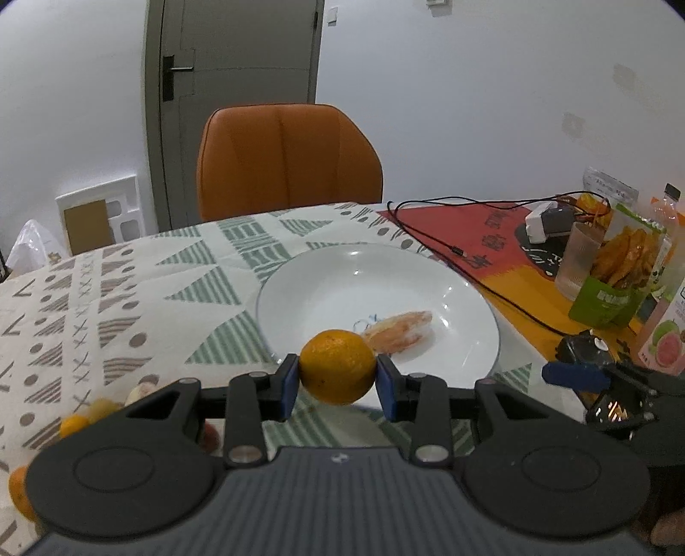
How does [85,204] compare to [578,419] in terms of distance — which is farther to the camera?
[85,204]

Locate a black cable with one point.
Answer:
(489, 290)

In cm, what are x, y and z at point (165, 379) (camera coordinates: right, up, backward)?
(-13.7, -7.4, -21.7)

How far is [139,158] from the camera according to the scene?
4.022ft

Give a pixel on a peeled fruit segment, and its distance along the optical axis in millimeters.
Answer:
[400, 332], 260 millimeters

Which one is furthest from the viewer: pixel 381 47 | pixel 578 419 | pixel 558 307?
pixel 381 47

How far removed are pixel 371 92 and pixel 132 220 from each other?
1278mm

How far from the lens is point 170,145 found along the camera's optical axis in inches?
50.22

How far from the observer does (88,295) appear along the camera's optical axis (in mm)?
282

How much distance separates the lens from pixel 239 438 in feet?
0.213

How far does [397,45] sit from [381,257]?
3.492 ft

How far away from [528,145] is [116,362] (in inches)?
36.56

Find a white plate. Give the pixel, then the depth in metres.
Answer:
[308,295], 0.298 metres

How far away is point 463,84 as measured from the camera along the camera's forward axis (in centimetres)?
77.3

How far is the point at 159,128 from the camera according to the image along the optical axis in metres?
1.201

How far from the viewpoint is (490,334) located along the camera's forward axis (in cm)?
24.7

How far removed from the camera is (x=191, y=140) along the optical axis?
1.321 meters

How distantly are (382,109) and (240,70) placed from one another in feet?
2.465

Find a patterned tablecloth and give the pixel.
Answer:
(129, 291)

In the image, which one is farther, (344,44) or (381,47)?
(344,44)

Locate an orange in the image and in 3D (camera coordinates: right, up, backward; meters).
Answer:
[338,367], at (0.000, -0.035, -0.133)

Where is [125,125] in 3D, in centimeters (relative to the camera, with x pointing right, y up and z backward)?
(-100.1, 74.7, -109.9)
